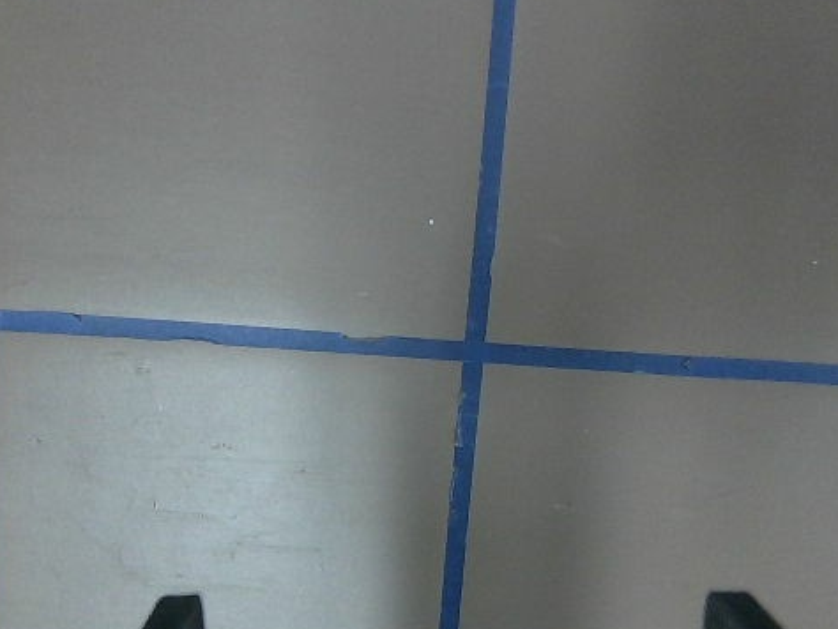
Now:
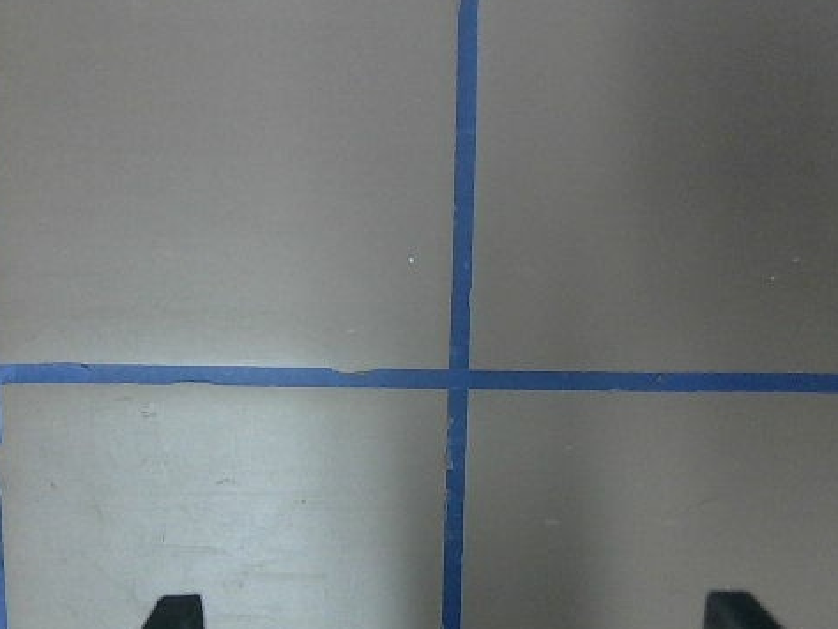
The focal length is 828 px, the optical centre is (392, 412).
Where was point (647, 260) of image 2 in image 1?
[682, 236]
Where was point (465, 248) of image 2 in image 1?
[489, 212]
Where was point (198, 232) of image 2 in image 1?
[204, 179]
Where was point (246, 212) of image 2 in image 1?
[256, 161]
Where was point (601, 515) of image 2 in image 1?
[614, 502]
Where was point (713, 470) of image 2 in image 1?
[734, 462]
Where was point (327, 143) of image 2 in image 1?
[348, 90]
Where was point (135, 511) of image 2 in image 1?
[124, 472]
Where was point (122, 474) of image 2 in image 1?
[113, 433]
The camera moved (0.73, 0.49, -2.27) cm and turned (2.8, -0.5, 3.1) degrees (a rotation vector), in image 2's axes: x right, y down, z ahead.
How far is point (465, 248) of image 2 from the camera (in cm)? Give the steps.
In image 1: (489, 212)
Lens distortion: small
Without the rotation = (489, 212) rotated by (-2.8, 0.5, -3.1) degrees = (485, 249)
Disparity in x = 485 - 465 = 20 px
Pixels from centre = 485 - 392 = 93 px
Depth = (focal length * move right - pixels from centre * move ahead) / disparity = (828 * 0.73 - 93 * (-2.27)) / 20 = (604.44 - (-211.11)) / 20 = 815.55 / 20 = 40.8 cm
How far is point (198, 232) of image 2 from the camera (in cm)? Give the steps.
In image 1: (204, 179)
Lens distortion: small
Without the rotation = (204, 179) rotated by (-2.8, 0.5, -3.1) degrees = (203, 233)
Disparity in x = 203 - 198 = 5 px, too small to triangulate
Depth by eye ~ 40.8 cm
